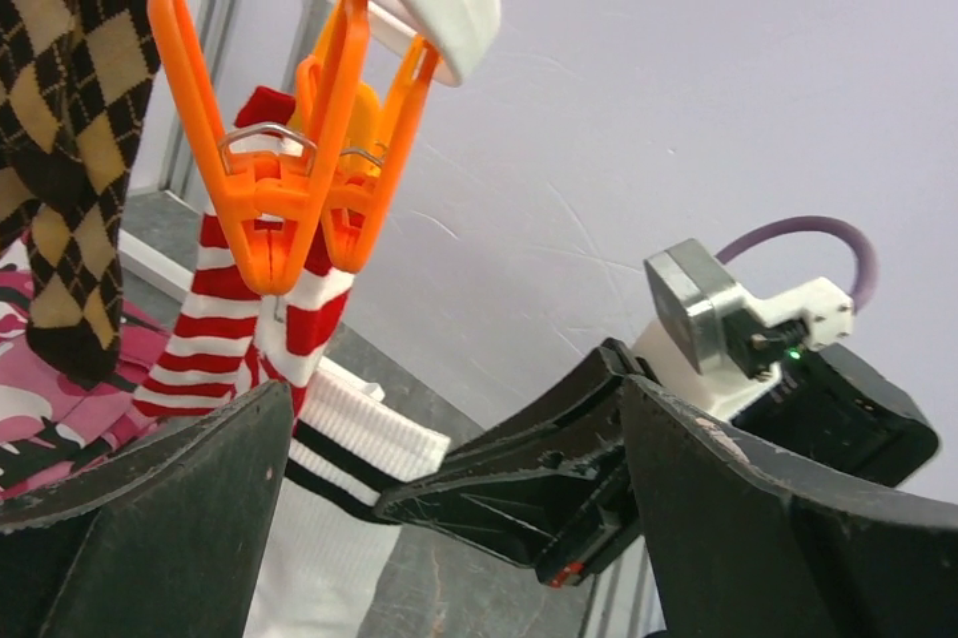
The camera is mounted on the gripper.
1. What distance is the camouflage cloth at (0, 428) from the robot's fingertips?
About 399 millimeters
